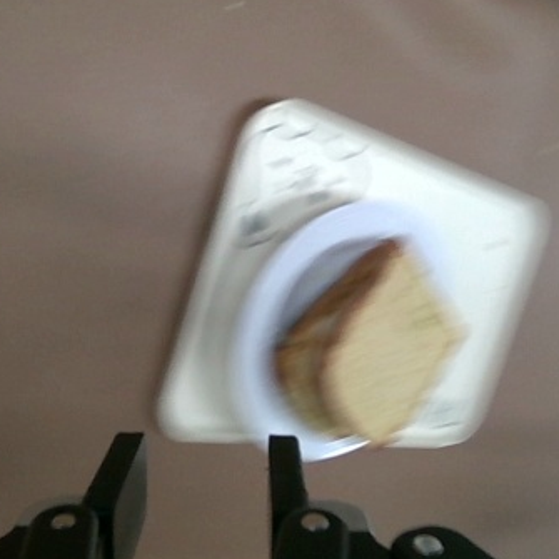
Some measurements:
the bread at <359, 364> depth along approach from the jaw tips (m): 0.327
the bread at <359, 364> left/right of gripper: right
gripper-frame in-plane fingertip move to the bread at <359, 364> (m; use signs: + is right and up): [0.095, -0.053]
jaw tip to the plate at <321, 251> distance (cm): 38.3
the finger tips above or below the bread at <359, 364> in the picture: below
